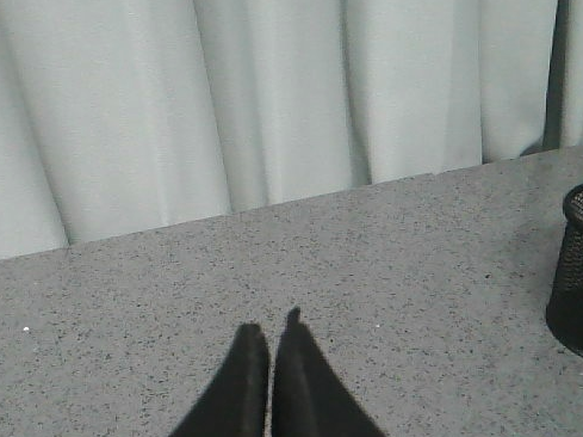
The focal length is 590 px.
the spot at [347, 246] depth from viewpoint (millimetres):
529
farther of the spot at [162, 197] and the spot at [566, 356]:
spot at [162, 197]
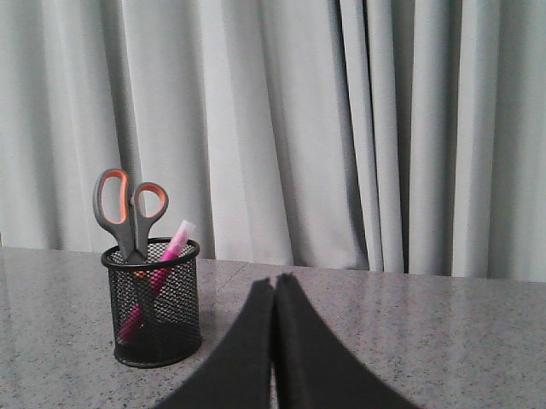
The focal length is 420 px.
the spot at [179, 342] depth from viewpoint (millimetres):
388
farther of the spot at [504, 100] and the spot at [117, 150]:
spot at [117, 150]
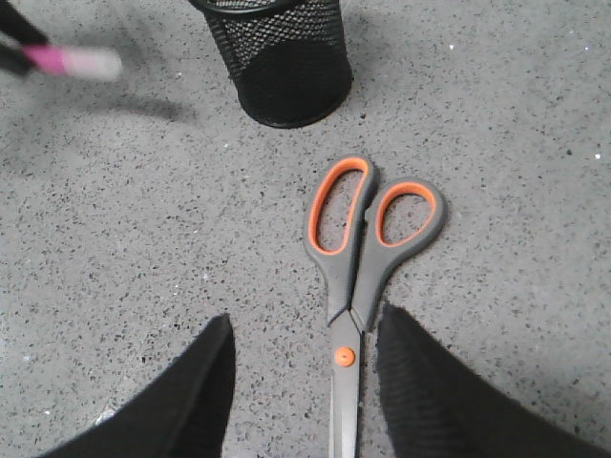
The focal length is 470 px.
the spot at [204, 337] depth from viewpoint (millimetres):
98
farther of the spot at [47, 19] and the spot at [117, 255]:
spot at [47, 19]
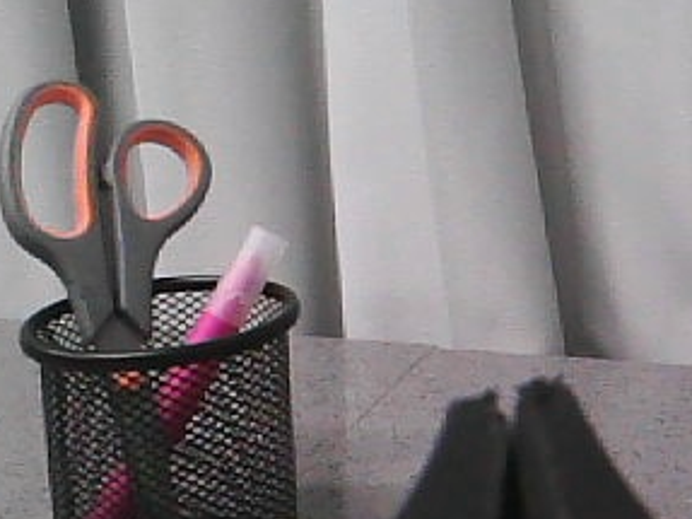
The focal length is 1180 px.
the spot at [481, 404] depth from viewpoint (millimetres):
111
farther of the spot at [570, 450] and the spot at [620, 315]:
spot at [620, 315]
